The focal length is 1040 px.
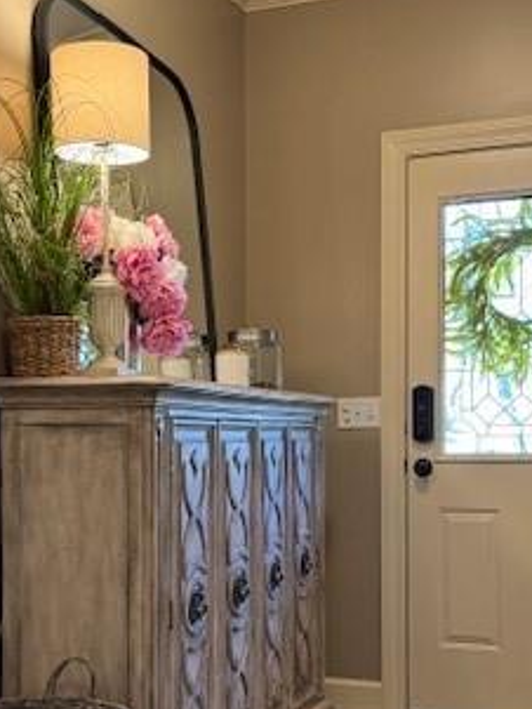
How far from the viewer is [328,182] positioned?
3719mm

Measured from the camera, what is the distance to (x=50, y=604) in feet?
7.10

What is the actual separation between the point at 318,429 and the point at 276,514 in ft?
1.56

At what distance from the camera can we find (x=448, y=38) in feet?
11.8

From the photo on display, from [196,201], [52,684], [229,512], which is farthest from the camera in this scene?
[196,201]

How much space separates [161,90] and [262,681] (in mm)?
1739

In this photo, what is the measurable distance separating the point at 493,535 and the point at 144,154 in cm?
173

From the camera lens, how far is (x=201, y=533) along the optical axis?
2.33 m

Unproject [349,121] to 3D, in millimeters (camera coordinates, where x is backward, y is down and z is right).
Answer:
(-3702, -800, 290)

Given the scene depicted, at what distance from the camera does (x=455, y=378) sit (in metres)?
3.48

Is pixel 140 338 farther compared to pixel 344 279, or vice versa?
pixel 344 279

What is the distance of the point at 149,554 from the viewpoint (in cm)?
209

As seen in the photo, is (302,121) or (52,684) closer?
(52,684)

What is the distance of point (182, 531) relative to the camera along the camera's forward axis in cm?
222

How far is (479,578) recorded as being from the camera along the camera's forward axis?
341 cm

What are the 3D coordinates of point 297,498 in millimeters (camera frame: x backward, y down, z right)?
(-3022, 424, 94)

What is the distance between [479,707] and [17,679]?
5.89 feet

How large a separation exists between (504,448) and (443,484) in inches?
9.3

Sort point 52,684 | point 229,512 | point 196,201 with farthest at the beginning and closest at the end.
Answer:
point 196,201 → point 229,512 → point 52,684

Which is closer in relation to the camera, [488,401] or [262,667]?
[262,667]

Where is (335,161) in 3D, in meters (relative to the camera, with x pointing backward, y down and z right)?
(-3.71, -0.67, 0.24)

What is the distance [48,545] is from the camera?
2182 mm

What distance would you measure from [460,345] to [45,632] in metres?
1.84
